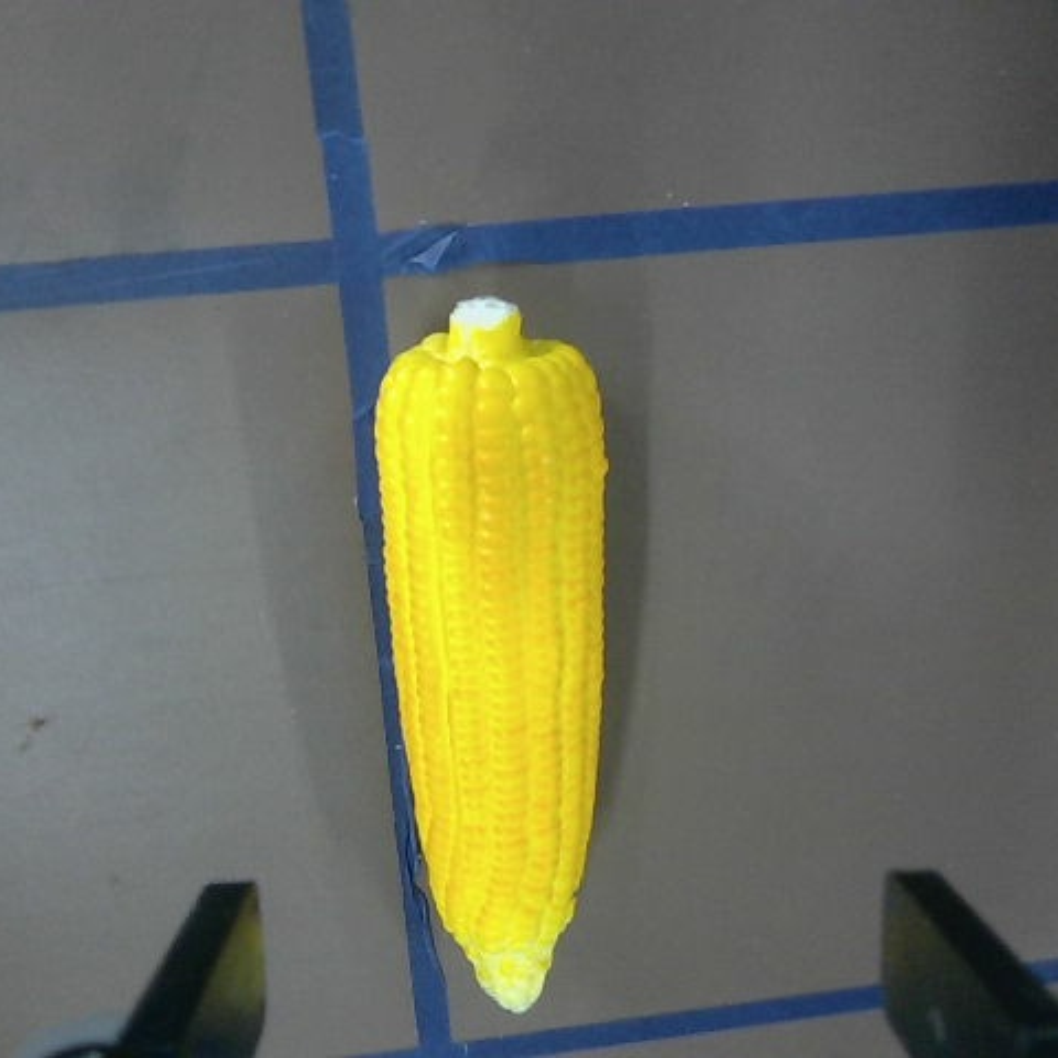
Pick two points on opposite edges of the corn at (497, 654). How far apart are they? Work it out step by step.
Actual span: about 4.9 cm
Endpoints: (392, 662), (606, 647)
Apparent span = sqrt((606 - 392)^2 + (662 - 647)^2) = 215 px
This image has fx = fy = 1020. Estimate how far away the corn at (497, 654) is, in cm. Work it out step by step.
Depth = focal length * actual span / apparent span = 1020 * 4.9 / 215 = 23.2 cm
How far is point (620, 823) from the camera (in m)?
0.291
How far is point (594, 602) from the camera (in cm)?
22.4
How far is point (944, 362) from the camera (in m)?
0.254
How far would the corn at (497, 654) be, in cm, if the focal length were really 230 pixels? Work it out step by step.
Depth = focal length * actual span / apparent span = 230 * 4.9 / 215 = 5.2 cm
